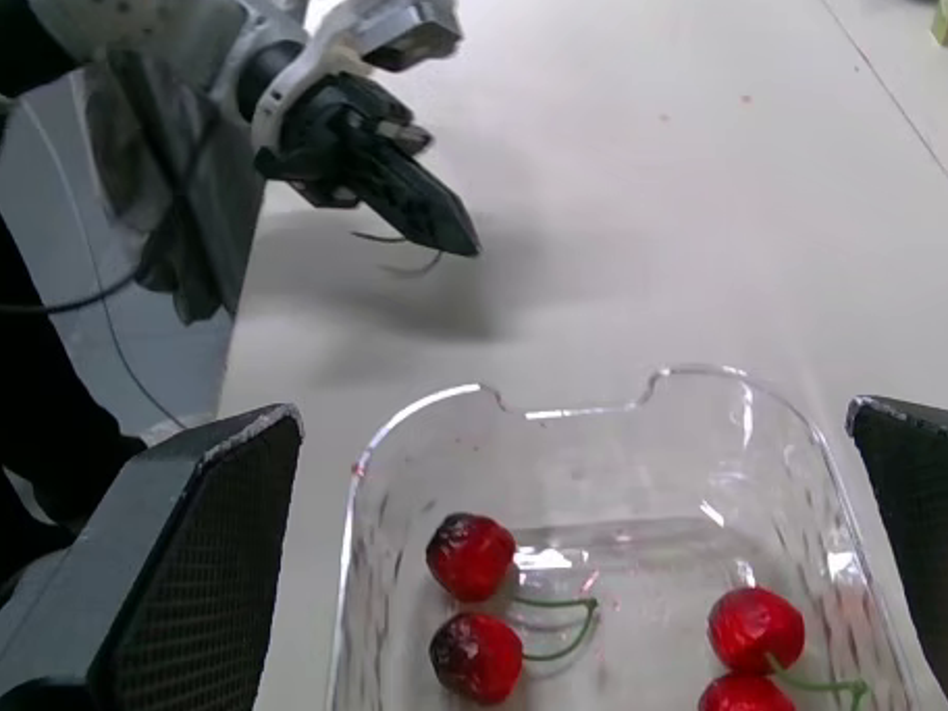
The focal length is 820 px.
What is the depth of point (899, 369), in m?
0.357
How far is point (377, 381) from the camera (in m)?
0.385
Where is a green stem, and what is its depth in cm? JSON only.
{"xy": [591, 601], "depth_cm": 29.9}
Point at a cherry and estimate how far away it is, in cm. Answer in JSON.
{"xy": [470, 549], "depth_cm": 29.5}
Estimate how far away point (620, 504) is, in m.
0.317
